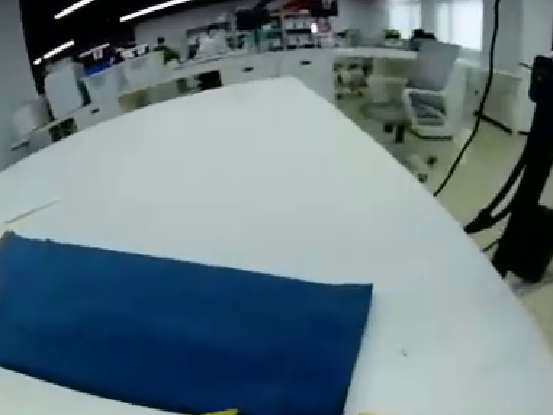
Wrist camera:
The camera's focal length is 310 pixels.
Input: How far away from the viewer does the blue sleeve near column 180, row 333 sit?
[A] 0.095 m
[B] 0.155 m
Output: B
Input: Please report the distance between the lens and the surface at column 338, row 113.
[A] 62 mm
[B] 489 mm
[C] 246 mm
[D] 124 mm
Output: B
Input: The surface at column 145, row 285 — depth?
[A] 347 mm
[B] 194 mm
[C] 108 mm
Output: B
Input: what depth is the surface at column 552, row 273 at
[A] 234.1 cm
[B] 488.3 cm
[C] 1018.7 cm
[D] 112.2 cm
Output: D
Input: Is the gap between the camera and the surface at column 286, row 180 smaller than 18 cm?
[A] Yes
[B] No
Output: B
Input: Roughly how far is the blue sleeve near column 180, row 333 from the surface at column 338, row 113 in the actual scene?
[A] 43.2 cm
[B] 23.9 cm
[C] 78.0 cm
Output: A
